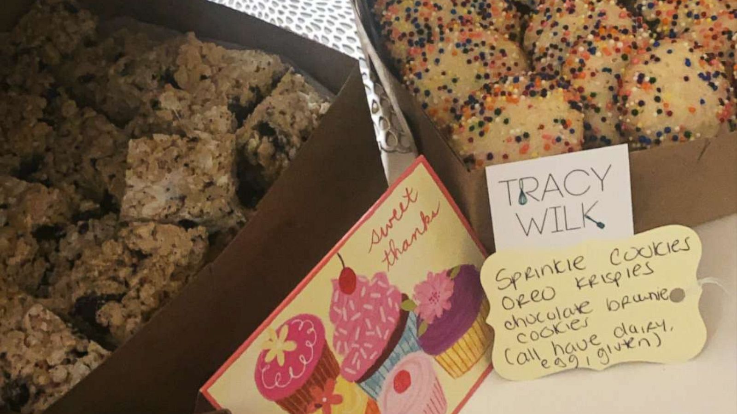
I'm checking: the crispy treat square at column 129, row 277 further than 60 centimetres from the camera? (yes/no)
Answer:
no
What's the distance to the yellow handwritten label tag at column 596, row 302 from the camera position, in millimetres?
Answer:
I'd estimate 497 millimetres.
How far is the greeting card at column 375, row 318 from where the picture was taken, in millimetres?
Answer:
Roughly 472 millimetres.
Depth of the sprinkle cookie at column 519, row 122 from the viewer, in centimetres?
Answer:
About 50 centimetres from the camera.
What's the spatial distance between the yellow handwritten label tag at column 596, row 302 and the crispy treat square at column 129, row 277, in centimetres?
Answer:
Around 21 centimetres.
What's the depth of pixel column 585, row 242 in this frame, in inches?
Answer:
Roughly 19 inches.
